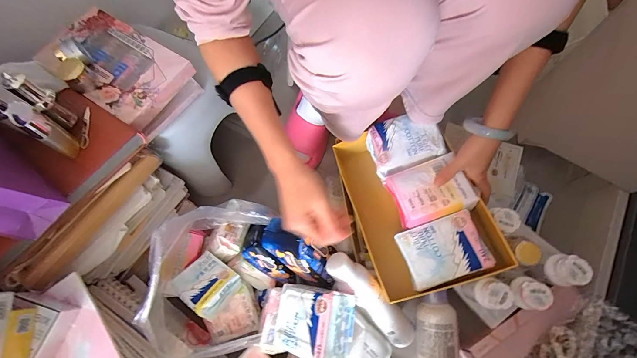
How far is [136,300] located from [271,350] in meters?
0.257

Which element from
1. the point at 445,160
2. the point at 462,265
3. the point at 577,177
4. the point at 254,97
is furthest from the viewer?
the point at 577,177

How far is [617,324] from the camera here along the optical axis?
0.450 metres

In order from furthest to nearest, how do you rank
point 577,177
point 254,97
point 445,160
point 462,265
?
point 577,177
point 445,160
point 462,265
point 254,97

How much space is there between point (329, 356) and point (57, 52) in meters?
0.611

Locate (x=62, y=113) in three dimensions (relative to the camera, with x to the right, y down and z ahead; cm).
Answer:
(-35.8, -9.2, 39.7)

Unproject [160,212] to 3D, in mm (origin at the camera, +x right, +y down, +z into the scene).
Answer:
(-306, 64, 549)

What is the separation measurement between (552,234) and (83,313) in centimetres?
90.8

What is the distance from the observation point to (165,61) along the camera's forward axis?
1.551 feet

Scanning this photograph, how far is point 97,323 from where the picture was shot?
37.0 cm

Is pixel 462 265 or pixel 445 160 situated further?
pixel 445 160

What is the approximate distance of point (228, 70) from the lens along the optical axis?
0.383m

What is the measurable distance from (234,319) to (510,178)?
679mm

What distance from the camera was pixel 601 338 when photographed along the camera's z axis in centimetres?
45.7

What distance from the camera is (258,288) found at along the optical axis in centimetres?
59.1

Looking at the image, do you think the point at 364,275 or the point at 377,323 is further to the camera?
the point at 377,323

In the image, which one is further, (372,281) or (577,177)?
(577,177)

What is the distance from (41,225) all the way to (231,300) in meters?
0.318

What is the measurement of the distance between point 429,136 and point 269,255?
0.355 m

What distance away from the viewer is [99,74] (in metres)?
0.464

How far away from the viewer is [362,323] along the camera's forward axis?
1.473ft

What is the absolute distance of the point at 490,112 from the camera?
421 millimetres

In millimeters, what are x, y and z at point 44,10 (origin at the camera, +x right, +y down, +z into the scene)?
(-692, -426, 716)
